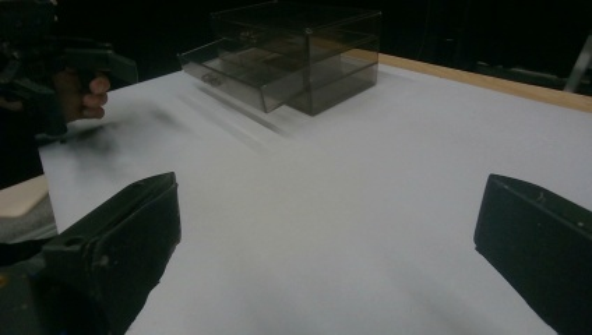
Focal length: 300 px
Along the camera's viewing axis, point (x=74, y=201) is 11.8 inches out.
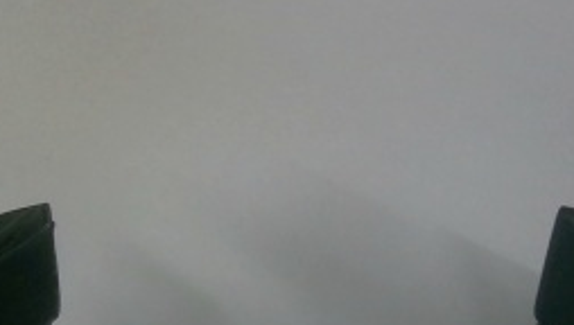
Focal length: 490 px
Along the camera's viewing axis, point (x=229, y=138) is 7.3 inches out.
